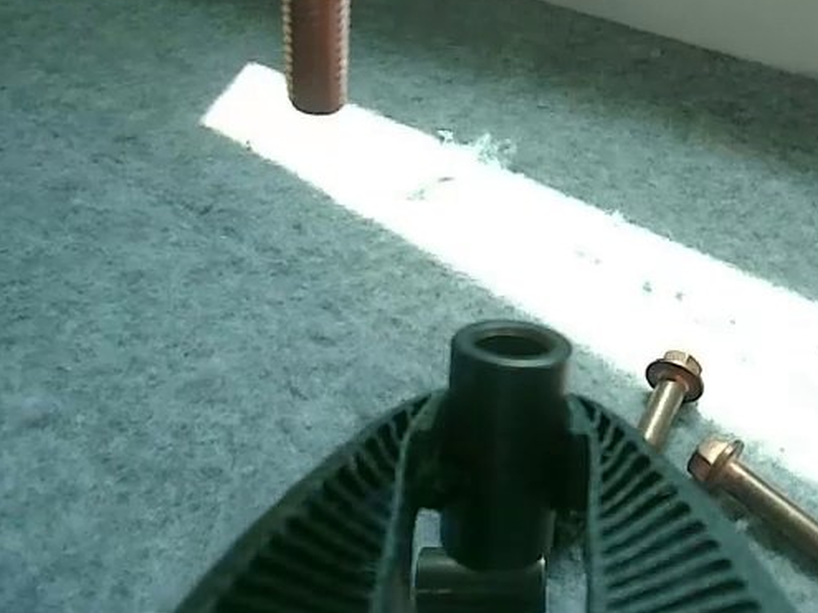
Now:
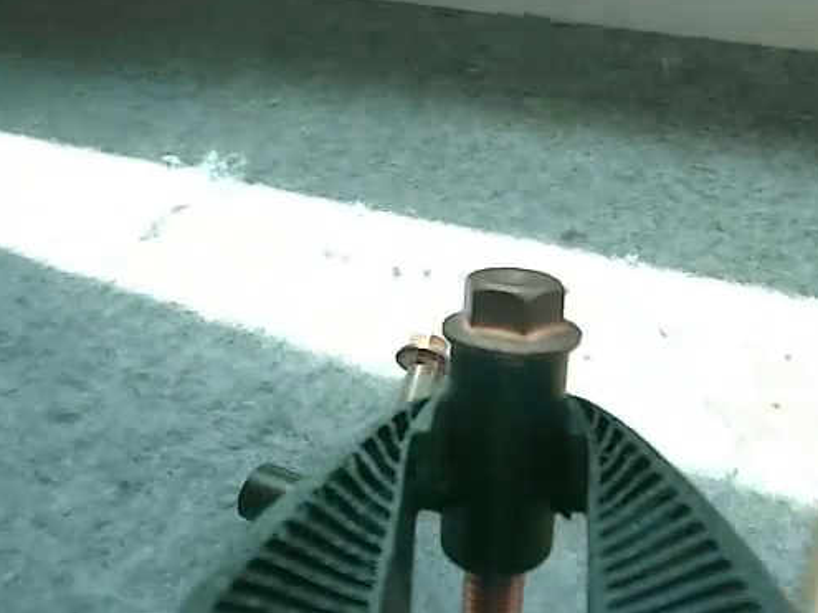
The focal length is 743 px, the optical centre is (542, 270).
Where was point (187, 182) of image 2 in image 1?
[456, 158]
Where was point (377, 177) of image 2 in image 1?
[636, 193]
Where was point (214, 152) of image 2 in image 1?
[487, 135]
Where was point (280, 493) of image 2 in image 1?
hidden
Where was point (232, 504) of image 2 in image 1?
hidden
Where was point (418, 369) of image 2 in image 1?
[669, 385]
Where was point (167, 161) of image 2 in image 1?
[441, 135]
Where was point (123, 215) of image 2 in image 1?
[395, 174]
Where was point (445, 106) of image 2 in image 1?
[709, 142]
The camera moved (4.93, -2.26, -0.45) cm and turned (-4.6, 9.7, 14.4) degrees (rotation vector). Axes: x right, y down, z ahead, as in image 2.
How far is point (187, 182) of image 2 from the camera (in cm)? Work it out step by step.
In image 1: (456, 158)
Lens distortion: small
With the camera's turn undone = (456, 158) rotated by (4.6, -9.7, -14.4) degrees = (289, 134)
Shift in x = 289 - 187 = 102 px
Pixels from centre = 289 - 542 = -253 px
Depth = (focal length * move right - pixels from centre * move ahead) / shift = (743 * 4.93 - (-253) * (-0.45)) / 102 = (3662.99 - 113.85) / 102 = 3549.14 / 102 = 34.8 cm
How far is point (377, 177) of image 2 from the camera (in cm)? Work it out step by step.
In image 1: (636, 193)
Lens distortion: small
With the camera's turn undone = (636, 193) rotated by (4.6, -9.7, -14.4) degrees = (482, 128)
Shift in x = 482 - 377 = 105 px
Pixels from centre = 482 - 542 = -60 px
Depth = (focal length * move right - pixels from centre * move ahead) / shift = (743 * 4.93 - (-60) * (-0.45)) / 105 = (3662.99 - 27) / 105 = 3635.99 / 105 = 34.6 cm
